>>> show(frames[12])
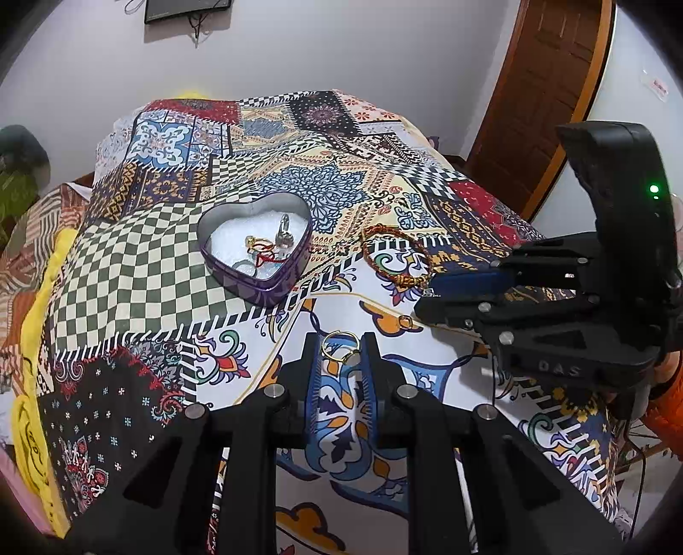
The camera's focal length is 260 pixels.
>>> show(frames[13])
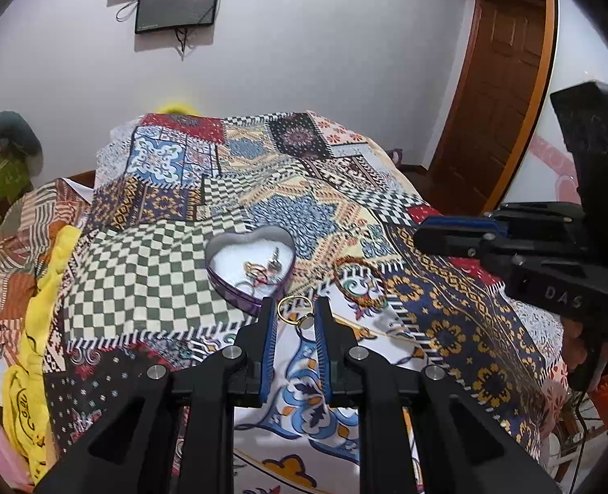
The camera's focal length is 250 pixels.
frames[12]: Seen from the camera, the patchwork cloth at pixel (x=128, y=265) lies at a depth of 0.185 metres.
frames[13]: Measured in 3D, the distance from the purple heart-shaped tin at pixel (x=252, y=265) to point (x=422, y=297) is 0.184 metres.
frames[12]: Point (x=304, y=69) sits 1.029 metres from the camera.
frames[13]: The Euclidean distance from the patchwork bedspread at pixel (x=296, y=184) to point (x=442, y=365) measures 0.340 metres.
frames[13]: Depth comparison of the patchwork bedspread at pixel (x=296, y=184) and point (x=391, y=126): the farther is point (x=391, y=126).
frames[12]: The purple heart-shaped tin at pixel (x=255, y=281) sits 0.174 metres from the camera.
